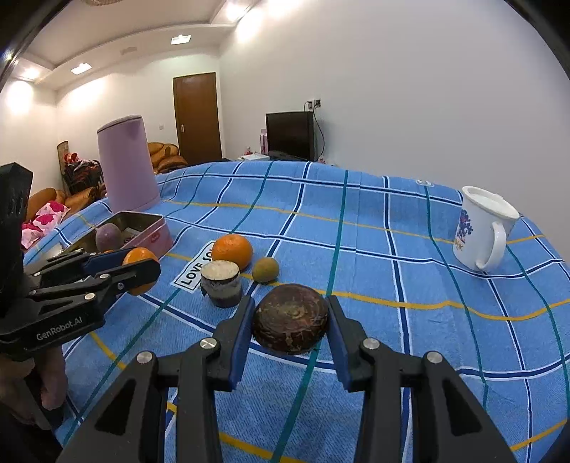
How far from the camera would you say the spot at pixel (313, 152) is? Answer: 69.0 inches
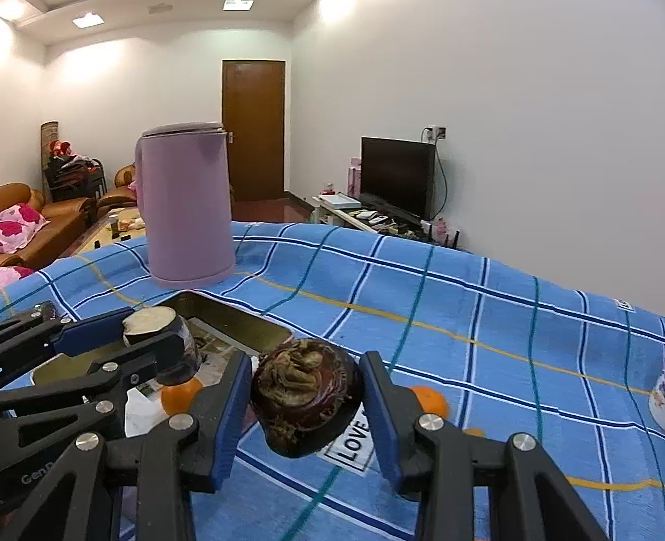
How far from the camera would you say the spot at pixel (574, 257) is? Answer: 42.8 inches
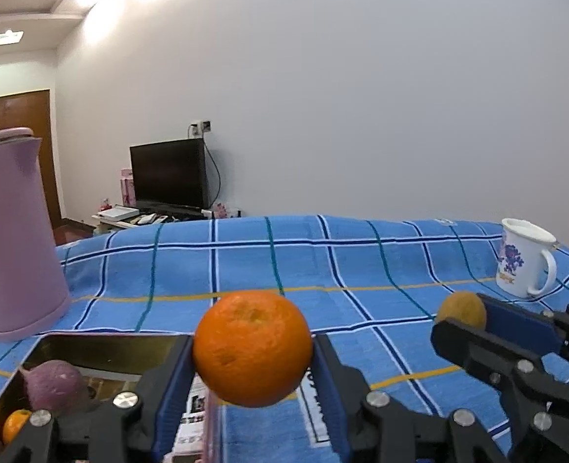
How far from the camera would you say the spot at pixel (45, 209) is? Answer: 10.8 inches
